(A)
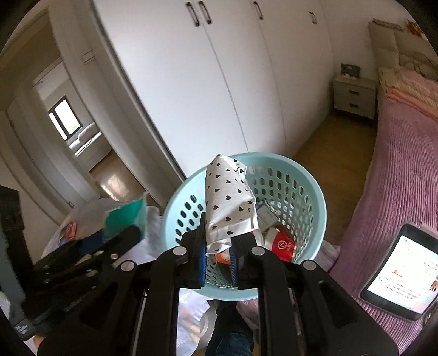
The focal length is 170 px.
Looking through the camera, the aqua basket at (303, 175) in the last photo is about 252 millimetres away.
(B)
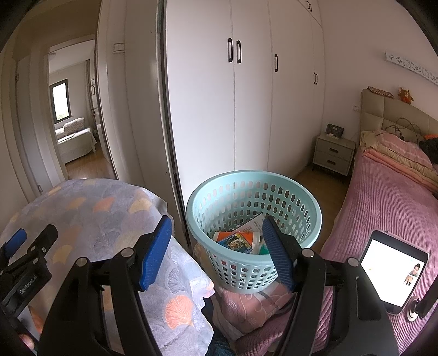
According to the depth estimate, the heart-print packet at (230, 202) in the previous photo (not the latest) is 98 millimetres from the camera.
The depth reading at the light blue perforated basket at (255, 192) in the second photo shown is 450 millimetres.
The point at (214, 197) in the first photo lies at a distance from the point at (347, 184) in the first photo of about 1189 millimetres.
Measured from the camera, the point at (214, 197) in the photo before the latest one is 106 millimetres away.
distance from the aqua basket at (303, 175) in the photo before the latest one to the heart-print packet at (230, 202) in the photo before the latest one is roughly 204 millimetres
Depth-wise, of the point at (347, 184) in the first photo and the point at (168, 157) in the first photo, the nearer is the point at (168, 157) in the first photo.
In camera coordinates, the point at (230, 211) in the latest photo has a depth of 465 millimetres.
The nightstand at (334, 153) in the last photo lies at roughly 1596 millimetres from the camera.
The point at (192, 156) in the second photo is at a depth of 701 millimetres.
